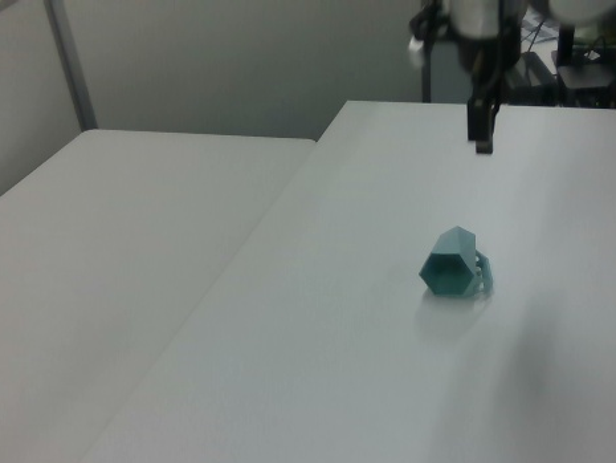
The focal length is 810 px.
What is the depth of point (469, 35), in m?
0.925
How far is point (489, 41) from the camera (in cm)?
93.6
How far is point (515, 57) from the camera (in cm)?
96.3
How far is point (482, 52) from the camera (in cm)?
94.4
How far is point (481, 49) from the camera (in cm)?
94.6
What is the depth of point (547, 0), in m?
0.785
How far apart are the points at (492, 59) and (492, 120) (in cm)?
8.4
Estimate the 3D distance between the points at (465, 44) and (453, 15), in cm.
4.0
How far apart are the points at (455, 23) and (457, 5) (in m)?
0.028
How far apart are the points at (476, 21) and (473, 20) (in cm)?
0.3
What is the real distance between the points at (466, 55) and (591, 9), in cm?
19.6
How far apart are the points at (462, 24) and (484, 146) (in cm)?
17.3
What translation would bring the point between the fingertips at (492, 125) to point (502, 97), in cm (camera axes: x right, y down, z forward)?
1.7, -4.0, 1.1
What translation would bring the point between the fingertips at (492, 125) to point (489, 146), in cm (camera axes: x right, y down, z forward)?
-1.1, 3.6, -3.5
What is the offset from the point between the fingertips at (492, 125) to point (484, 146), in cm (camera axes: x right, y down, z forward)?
-2.0, 3.7, -4.1
